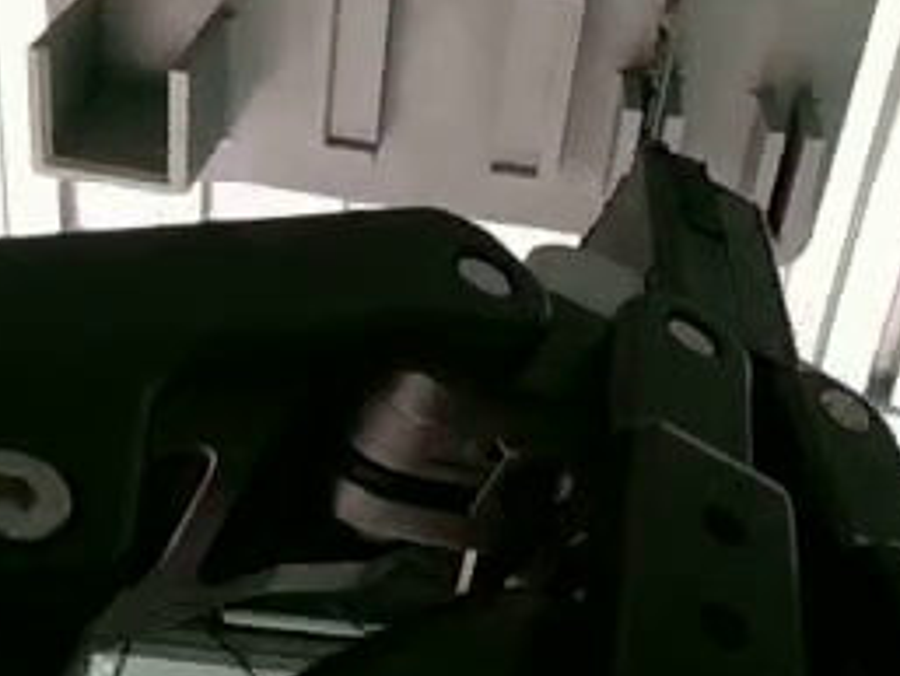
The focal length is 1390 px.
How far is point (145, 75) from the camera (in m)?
0.362
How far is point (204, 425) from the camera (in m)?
0.097
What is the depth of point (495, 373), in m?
0.114
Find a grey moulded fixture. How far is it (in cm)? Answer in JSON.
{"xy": [124, 124], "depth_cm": 35.3}
